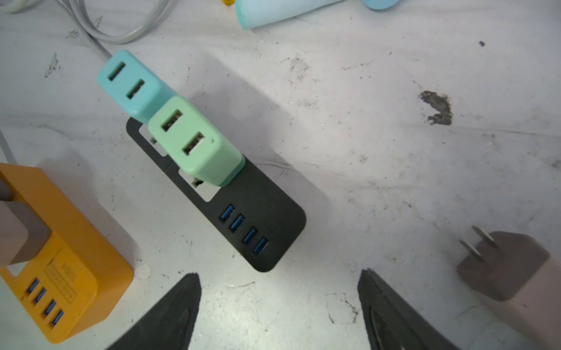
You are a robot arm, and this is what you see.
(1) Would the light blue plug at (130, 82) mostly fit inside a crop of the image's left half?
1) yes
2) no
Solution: 1
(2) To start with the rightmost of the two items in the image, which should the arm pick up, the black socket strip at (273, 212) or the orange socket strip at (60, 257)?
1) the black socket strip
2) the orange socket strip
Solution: 1
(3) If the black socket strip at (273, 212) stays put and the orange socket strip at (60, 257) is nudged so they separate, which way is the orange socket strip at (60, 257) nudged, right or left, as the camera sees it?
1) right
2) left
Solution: 2
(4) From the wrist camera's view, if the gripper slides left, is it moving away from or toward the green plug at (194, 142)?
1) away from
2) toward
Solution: 2
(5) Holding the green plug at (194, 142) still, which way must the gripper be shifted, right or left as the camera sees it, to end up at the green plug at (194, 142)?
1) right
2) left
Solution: 2
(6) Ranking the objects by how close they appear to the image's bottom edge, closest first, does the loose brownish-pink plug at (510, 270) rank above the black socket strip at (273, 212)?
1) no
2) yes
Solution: 2
